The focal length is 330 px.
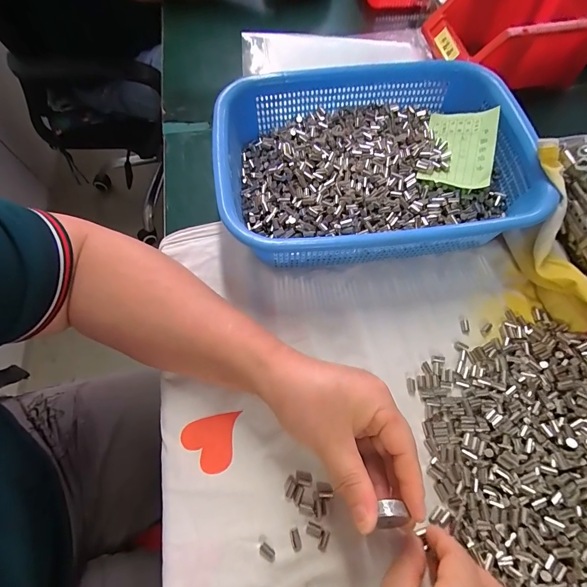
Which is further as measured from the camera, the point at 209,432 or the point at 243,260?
the point at 243,260

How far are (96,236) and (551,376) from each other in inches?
15.16

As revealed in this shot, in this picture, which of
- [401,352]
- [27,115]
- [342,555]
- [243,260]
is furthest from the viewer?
[27,115]

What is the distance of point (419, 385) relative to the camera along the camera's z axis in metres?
0.280

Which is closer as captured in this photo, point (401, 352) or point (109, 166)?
point (401, 352)

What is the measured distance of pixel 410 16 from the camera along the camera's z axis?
1.633 feet

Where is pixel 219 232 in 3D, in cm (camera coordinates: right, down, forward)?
(-7.5, -6.2, 33.8)

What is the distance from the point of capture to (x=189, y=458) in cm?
25.7

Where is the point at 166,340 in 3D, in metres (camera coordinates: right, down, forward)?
(-0.094, 0.035, 0.247)

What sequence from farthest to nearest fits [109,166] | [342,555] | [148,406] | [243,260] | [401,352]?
1. [109,166]
2. [148,406]
3. [243,260]
4. [401,352]
5. [342,555]

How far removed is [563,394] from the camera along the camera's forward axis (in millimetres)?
260

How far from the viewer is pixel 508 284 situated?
31.8 centimetres

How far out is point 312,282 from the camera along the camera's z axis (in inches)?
12.48

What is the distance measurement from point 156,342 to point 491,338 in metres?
0.283

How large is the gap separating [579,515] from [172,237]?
39.0 centimetres

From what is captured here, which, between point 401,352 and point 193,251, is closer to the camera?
point 401,352

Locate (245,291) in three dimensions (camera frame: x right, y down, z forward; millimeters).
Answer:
(-44, -2, 308)

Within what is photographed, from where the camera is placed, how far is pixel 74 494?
36.1 cm

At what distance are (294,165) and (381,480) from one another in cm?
27.2

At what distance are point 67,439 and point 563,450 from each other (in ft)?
1.558

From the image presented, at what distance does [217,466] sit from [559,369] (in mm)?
283

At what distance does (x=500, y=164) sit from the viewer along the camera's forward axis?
330 mm

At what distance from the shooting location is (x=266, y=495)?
0.811 feet
